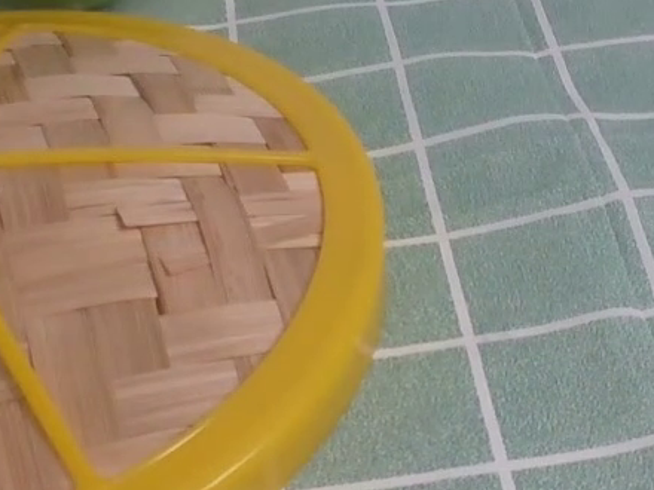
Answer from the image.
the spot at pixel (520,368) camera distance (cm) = 30.2
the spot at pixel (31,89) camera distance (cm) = 35.7
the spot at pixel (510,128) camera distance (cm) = 37.5
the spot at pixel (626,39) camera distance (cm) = 40.5
